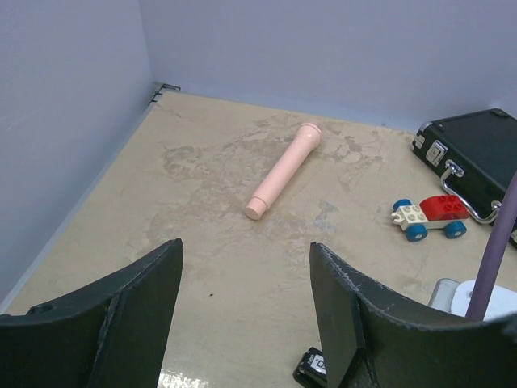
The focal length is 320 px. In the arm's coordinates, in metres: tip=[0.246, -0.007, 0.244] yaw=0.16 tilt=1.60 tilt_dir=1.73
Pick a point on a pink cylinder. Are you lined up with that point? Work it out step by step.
Pink cylinder: at (308, 139)
Spot straight below the gripper: (238, 377)
Gap right in the image ≈ 0.100 m
Gap up in the image ≈ 0.352 m
Image right, in the arm's axes = (cos(yaw), sin(yaw)) = (cos(0.16), sin(0.16)) = (0.987, 0.159)
Image up, in the arm's axes = (-sin(yaw), cos(yaw)) = (-0.159, 0.987)
Move = gap right * image right + gap up * image up = 0.100 * (0.987, 0.159) + 0.352 * (-0.159, 0.987) = (0.043, 0.363) m
New position = tip + move = (0.246, -0.007) + (0.043, 0.363) = (0.289, 0.356) m
Distance to move = sqrt(0.043^2 + 0.363^2) = 0.366 m
Lined up (within 0.02 m)? 0.366 >= 0.02, so no
